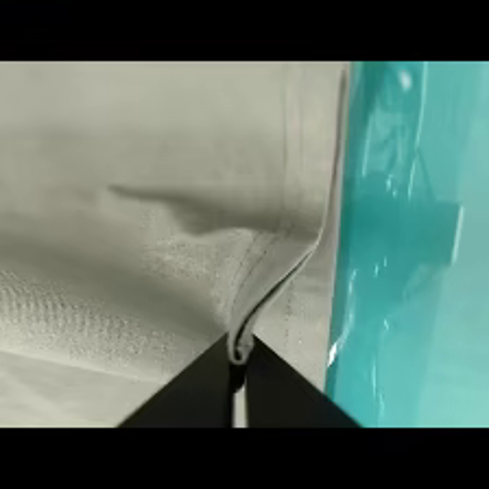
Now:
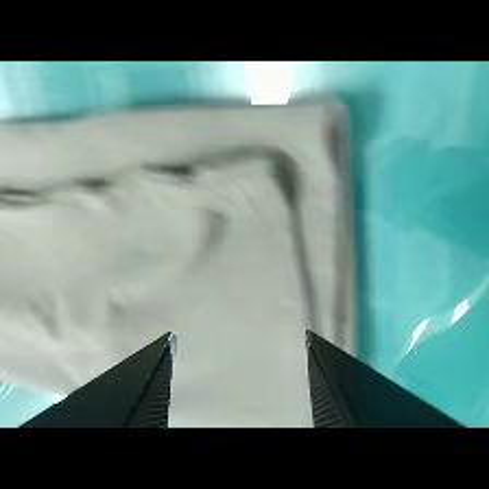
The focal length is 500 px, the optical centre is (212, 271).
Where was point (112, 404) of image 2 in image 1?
on the gripper
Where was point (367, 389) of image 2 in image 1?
on the gripper
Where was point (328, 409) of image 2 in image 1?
on the gripper
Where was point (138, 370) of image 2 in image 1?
on the gripper
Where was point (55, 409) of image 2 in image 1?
on the gripper
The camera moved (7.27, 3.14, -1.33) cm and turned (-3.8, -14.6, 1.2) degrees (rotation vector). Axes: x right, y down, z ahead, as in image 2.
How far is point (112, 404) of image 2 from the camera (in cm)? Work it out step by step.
Same point in image 1: it moves with the camera, so can't triangulate
Depth ≈ 11.5 cm
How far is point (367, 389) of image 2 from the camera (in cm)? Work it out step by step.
Same point in image 1: it moves with the camera, so can't triangulate
Depth ≈ 11.9 cm
